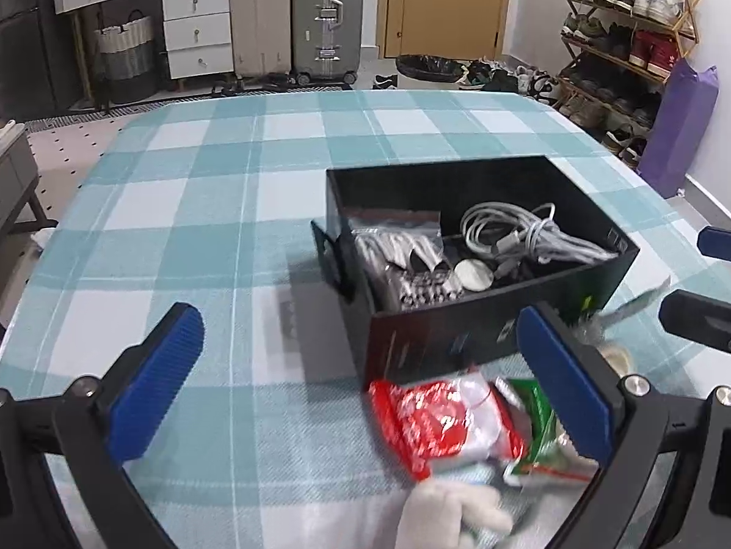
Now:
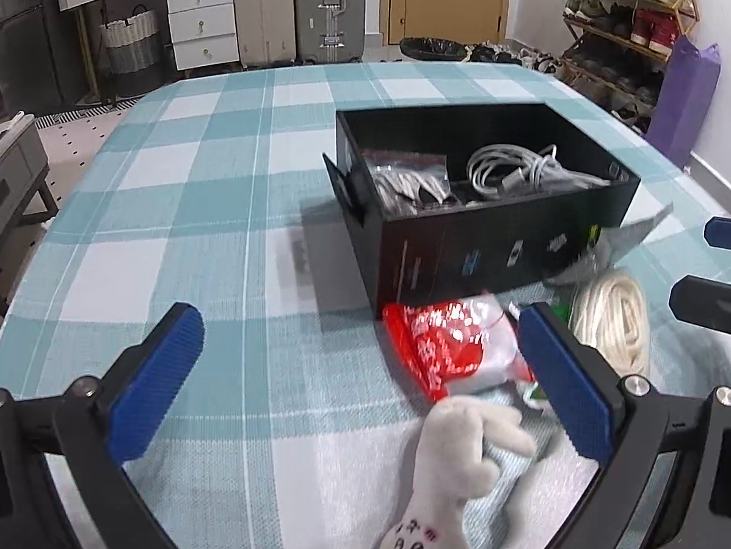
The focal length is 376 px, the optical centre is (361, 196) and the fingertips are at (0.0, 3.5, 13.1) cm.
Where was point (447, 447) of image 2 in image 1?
[427, 526]
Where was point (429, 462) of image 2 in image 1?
[409, 538]
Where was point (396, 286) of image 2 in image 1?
[383, 365]
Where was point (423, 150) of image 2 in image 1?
[416, 207]
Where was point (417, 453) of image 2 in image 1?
[398, 528]
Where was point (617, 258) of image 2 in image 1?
[609, 330]
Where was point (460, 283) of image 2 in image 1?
[448, 359]
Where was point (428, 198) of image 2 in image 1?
[419, 267]
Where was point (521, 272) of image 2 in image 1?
[511, 345]
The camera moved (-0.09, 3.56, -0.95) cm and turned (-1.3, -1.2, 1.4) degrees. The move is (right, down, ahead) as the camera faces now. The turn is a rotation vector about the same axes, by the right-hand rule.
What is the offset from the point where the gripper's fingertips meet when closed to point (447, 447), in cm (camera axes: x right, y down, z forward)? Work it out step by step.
Match in image 1: (427, 526)
Lens distortion: too large to triangulate
Estimated depth: about 11.8 cm
Right of the camera: about 3.3 cm
Down from the camera: about 9.6 cm
Offset = (right, down, depth) - fingertips = (3.3, 9.6, 11.8) - (0.0, 3.5, 13.1) = (3.3, 6.1, -1.3) cm
Between the fingers? no
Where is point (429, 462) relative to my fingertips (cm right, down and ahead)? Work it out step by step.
Match in image 1: (409, 538)
Lens distortion: too large to triangulate
Estimated depth: about 11.8 cm
Right of the camera: about 2.7 cm
Down from the camera: about 10.4 cm
Offset = (right, down, depth) - fingertips = (2.7, 10.4, 11.8) - (0.0, 3.5, 13.1) = (2.7, 6.9, -1.3) cm
Between the fingers? no
